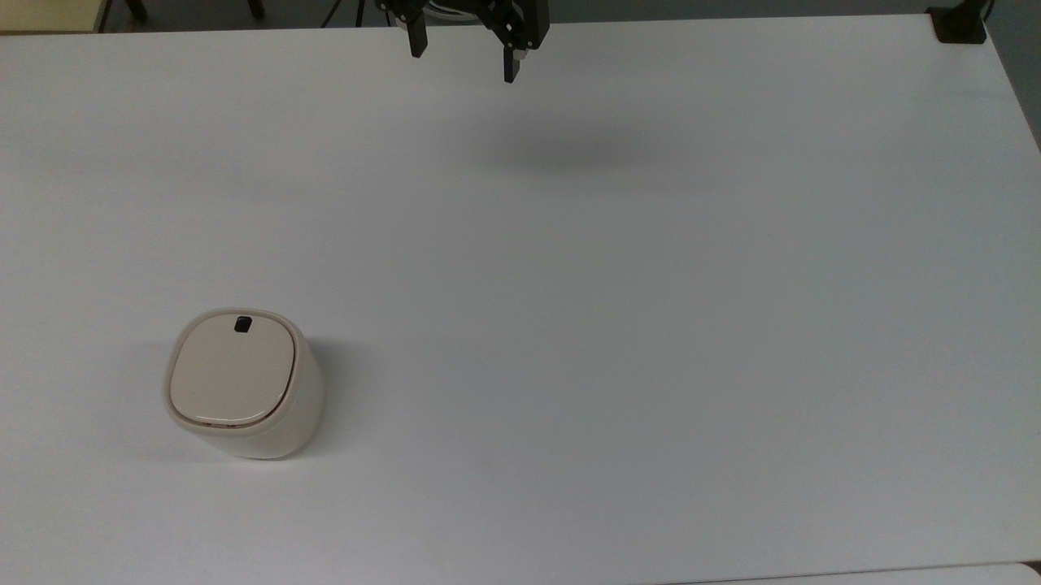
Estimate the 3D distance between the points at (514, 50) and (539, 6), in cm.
4.9
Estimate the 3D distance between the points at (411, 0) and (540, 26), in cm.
10.9
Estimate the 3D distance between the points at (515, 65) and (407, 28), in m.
0.10
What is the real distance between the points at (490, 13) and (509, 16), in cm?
3.0
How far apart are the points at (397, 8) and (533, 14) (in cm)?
13.1
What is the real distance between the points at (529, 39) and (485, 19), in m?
0.04
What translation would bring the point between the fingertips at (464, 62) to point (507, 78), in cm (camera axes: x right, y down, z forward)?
3.9, 1.9, -1.8
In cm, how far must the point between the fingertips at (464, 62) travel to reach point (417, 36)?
4.7
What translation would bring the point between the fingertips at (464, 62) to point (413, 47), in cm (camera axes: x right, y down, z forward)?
-4.6, -1.2, -0.7
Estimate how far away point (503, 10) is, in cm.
59.9
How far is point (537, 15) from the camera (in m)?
0.58
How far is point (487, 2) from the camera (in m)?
0.58
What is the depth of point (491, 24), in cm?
59.3
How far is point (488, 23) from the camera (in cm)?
59.4
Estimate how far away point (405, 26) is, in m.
0.64
